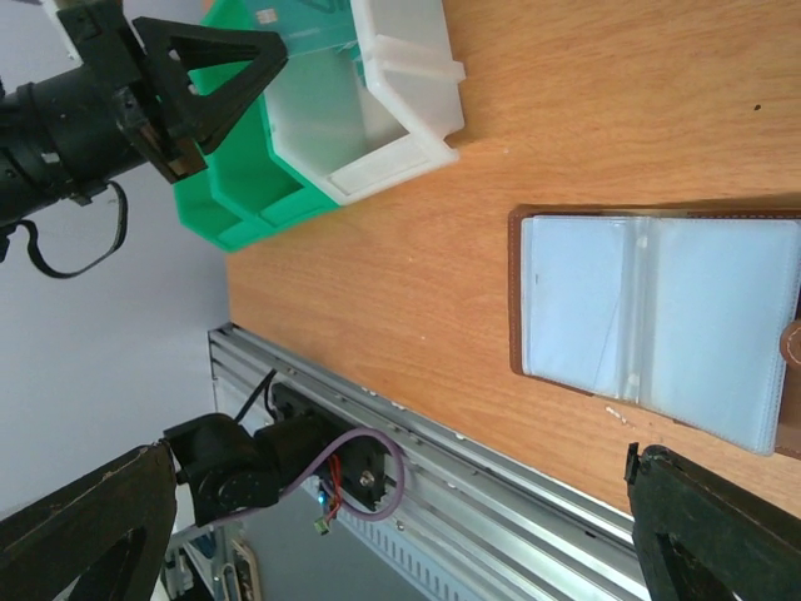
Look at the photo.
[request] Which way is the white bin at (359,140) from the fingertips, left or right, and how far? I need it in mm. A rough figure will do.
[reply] 33 mm left
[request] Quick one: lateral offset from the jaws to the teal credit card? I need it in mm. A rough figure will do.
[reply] 55 mm left
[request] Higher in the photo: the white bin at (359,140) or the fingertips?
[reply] the white bin at (359,140)
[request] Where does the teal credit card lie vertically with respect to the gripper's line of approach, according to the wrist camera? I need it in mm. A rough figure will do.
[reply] 92 mm up
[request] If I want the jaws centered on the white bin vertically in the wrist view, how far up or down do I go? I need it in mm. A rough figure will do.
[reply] 14 mm up
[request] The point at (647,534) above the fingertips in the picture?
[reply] no
